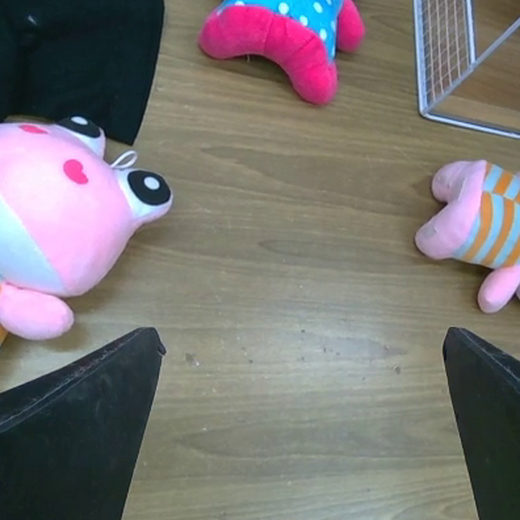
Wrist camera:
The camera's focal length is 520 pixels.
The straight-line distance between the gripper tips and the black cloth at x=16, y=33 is 35.3 cm.
